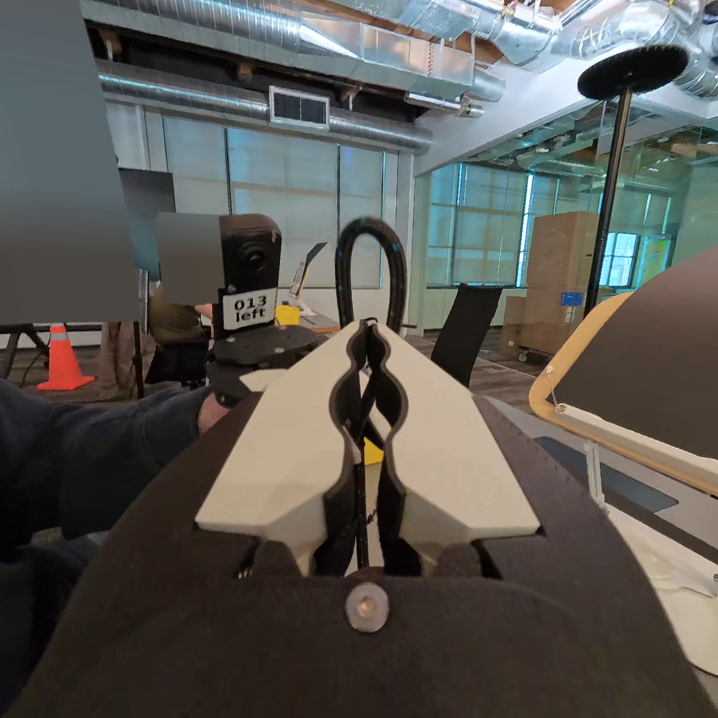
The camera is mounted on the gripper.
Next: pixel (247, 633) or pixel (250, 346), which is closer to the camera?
Pixel (247, 633)
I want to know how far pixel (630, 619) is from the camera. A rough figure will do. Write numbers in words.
Five centimetres
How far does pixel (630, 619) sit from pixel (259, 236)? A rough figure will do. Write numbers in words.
Twenty-four centimetres
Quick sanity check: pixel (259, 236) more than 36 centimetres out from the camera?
No
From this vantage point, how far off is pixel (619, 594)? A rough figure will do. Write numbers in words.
Five centimetres
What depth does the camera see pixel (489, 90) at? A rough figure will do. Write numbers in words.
Three hundred fifty-eight centimetres
